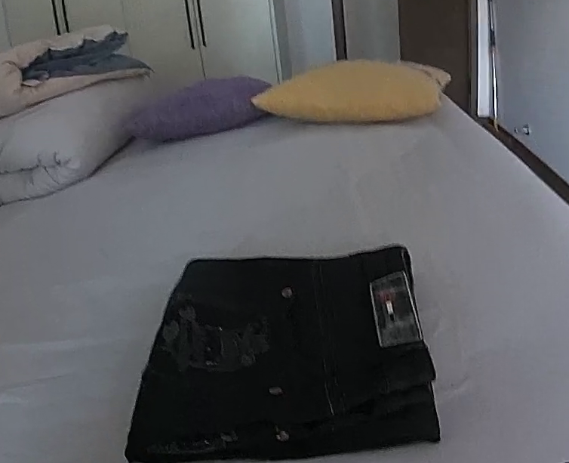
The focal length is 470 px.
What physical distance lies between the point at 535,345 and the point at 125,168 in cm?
106.4

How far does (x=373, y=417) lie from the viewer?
314mm

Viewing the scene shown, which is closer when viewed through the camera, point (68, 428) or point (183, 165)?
point (68, 428)

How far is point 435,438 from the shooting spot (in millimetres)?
301

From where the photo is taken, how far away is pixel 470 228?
1.936 ft

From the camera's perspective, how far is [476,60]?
9.359 ft

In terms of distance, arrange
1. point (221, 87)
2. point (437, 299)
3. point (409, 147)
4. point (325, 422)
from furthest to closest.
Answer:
point (221, 87) > point (409, 147) > point (437, 299) > point (325, 422)

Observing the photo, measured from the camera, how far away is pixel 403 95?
106.7 cm

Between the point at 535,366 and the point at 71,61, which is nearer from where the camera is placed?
the point at 535,366

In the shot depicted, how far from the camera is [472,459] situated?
0.29m

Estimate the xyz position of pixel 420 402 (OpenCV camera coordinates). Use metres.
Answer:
(0.101, 0.126, 0.317)

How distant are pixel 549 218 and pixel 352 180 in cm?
34.0

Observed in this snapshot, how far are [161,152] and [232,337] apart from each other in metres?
0.90

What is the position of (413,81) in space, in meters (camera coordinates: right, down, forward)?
(0.304, -0.385, 1.083)

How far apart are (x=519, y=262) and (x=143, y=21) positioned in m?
2.99

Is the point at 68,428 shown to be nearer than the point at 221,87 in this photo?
Yes

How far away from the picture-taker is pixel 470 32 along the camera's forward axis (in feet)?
9.15

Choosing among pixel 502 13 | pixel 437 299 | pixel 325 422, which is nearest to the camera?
pixel 325 422

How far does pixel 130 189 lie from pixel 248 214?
1.301 feet

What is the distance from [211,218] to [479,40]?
9.198 feet

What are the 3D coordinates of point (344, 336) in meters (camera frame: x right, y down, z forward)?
(0.053, 0.093, 0.402)

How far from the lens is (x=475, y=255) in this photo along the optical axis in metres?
0.53

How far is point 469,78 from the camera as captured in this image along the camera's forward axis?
2965mm
